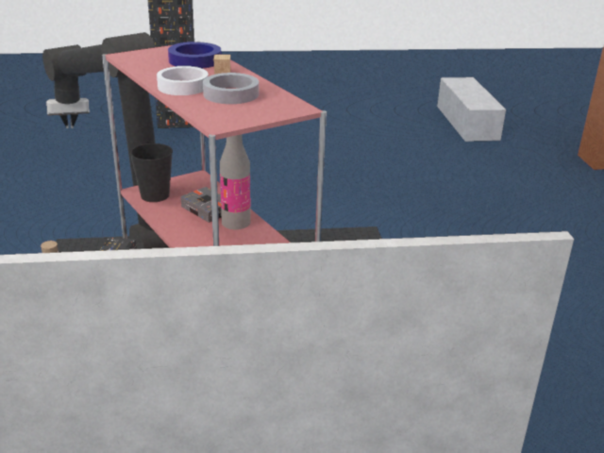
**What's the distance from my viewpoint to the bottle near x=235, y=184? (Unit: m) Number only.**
1.43

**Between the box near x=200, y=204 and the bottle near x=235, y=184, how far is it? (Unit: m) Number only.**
0.12

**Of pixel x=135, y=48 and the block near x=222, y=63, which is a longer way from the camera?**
pixel x=135, y=48

